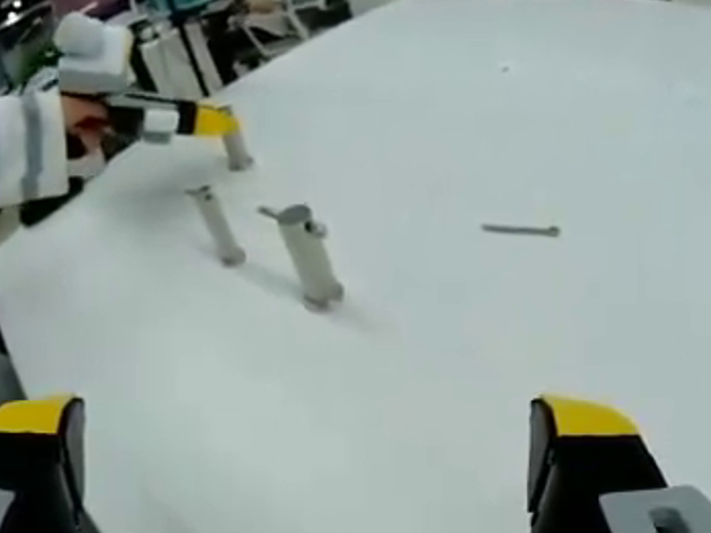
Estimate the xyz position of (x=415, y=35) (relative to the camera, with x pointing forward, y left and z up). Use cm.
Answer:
(67.9, -11.7, 39.8)

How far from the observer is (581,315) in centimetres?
21.1

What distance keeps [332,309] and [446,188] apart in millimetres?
135

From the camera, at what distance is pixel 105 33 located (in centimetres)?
28.0

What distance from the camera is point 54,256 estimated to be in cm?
38.9

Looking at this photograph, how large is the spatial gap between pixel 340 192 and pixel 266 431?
20.9 cm

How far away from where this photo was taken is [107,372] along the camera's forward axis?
0.250 metres

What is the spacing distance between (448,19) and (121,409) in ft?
2.723

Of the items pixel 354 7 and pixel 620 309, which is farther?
pixel 354 7

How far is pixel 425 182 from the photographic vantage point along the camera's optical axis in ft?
1.099

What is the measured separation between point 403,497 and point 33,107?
0.382 m

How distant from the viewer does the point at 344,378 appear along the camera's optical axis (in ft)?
0.722

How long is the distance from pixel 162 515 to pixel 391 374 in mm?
136

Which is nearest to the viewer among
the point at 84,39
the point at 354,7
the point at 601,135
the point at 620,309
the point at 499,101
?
the point at 620,309

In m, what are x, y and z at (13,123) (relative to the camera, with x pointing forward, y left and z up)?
(0.259, 0.278, 0.111)

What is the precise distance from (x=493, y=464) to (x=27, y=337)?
361 millimetres

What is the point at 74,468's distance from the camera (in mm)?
84

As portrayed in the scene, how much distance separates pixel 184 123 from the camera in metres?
0.341

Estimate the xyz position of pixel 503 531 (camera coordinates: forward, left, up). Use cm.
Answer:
(14.4, -6.3, -10.8)

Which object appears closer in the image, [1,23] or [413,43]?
[413,43]

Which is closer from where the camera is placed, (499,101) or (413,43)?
(499,101)

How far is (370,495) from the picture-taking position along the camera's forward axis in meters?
0.170

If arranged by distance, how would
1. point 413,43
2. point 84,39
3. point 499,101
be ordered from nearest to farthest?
point 84,39
point 499,101
point 413,43
